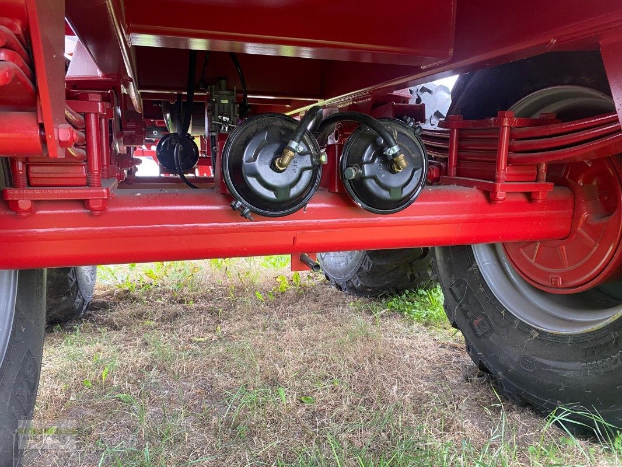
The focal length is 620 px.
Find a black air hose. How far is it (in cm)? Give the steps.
Position in the image: (365, 122)
Edges: (329, 115), (397, 142)
Size in pixels = sqrt((397 - 329)^2 + (142 - 115)^2) = 73 px
Real size ≈ 15.5 cm
Depth = focal length * real size / size in pixels = 620 * 15.5 / 73 = 131.6 cm
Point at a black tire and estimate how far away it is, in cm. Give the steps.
Position in the image: (378, 270)
Edges: (323, 270), (430, 270)
Size in pixels = 430 - 323 = 107 px
Real size ≈ 41.6 cm
Depth = focal length * real size / size in pixels = 620 * 41.6 / 107 = 241.0 cm
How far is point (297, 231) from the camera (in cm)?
139.4
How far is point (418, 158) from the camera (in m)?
1.38
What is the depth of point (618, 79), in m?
1.23
